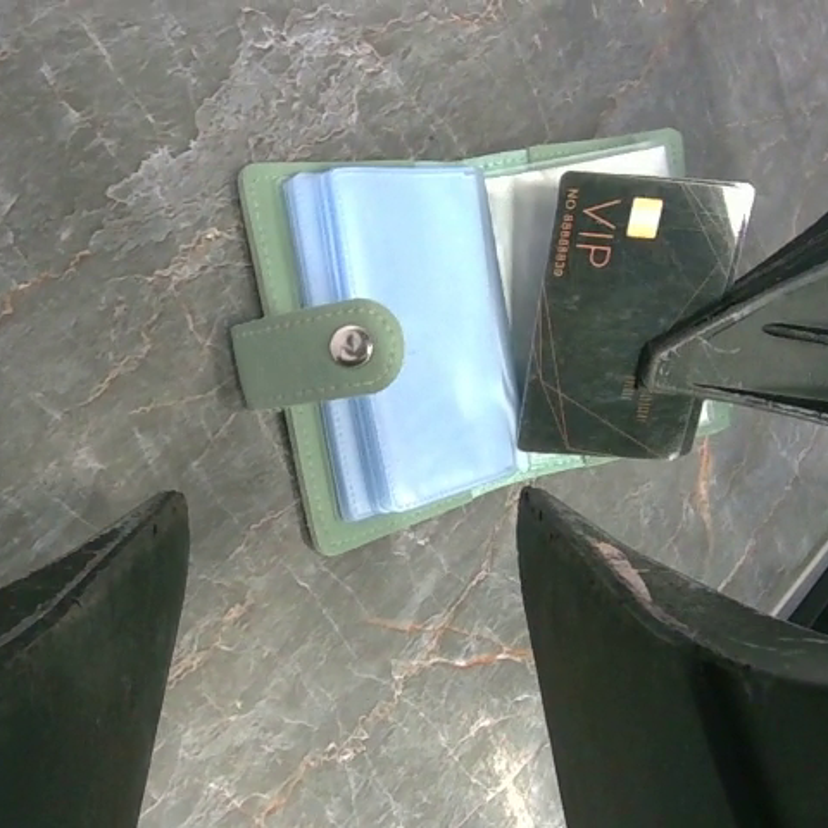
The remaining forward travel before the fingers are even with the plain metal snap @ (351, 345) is 4.1 centimetres.
